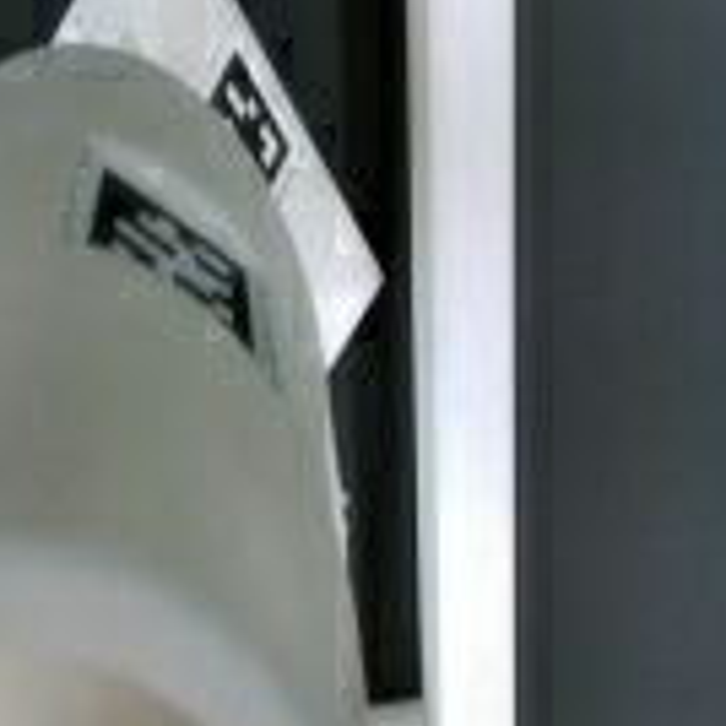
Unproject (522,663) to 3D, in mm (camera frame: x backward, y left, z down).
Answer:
(-268, -49, 52)

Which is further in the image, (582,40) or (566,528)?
(566,528)

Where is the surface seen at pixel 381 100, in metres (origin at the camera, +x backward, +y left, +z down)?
(-0.237, -0.005, -0.041)

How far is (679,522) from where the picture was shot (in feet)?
0.877

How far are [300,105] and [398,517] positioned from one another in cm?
7.4

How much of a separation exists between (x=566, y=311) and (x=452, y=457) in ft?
0.169

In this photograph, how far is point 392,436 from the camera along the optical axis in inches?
9.87

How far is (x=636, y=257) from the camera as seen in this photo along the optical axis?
0.253 metres

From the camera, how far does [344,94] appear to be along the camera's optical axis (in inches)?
9.27

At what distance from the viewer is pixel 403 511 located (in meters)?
0.255

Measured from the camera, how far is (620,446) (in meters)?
0.261

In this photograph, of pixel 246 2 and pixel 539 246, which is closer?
pixel 246 2

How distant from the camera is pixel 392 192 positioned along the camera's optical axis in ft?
0.791

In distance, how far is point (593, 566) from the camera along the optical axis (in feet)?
0.872

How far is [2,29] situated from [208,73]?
0.057m

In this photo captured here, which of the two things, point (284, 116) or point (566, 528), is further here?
point (566, 528)

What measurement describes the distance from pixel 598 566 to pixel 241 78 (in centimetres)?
13.7

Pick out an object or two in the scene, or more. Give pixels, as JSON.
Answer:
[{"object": "shade", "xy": [67, 528]}]
